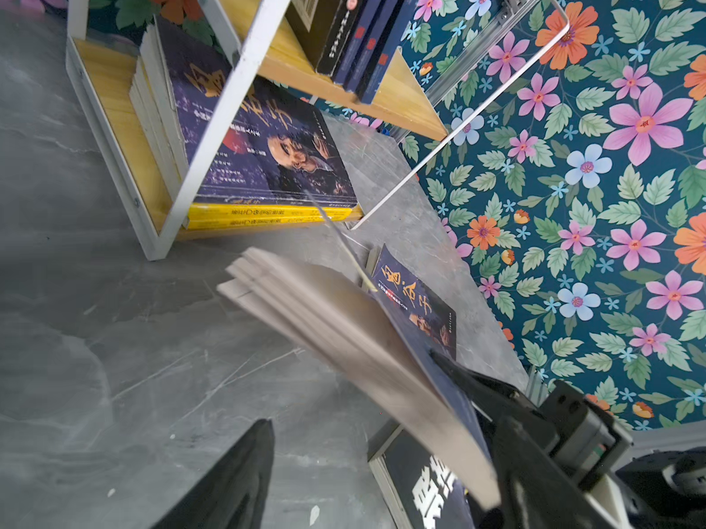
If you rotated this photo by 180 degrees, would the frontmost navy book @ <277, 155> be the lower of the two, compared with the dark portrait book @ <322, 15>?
no
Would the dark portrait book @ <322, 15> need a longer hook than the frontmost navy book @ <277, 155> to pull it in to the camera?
no
